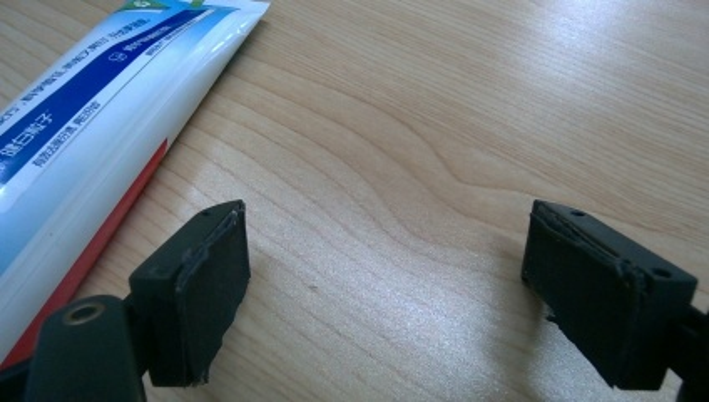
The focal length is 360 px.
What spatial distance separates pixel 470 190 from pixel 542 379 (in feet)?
0.183

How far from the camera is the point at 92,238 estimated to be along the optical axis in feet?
0.319

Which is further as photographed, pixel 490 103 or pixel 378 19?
pixel 378 19

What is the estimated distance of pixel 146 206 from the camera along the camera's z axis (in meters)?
0.115

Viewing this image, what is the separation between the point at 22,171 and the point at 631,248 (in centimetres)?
13.0

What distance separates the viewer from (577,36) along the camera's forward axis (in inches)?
6.00

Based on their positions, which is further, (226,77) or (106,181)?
(226,77)

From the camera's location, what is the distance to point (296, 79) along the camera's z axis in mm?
141

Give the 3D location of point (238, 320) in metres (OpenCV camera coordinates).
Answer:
(-0.031, 0.032, 0.098)

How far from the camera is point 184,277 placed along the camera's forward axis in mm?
62

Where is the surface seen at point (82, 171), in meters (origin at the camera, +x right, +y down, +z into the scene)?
(-0.070, -0.007, 0.093)

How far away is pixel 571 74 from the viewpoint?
14.1 cm

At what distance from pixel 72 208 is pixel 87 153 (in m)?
0.015

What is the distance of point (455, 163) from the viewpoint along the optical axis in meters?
0.122

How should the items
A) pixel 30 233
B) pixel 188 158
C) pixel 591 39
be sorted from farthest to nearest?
pixel 591 39, pixel 188 158, pixel 30 233

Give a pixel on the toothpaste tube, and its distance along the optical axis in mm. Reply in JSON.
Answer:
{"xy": [92, 108], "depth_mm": 100}

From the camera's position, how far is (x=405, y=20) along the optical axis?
0.518ft

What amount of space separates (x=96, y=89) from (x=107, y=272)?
53 mm
